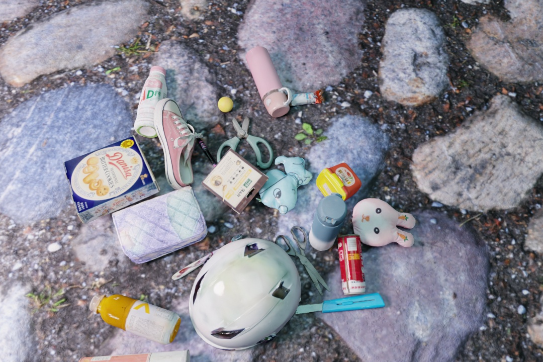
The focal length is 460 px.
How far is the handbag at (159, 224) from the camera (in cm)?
105.9
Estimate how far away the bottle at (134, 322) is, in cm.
97.7
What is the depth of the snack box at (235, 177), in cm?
111.4
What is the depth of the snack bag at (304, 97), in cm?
125.5
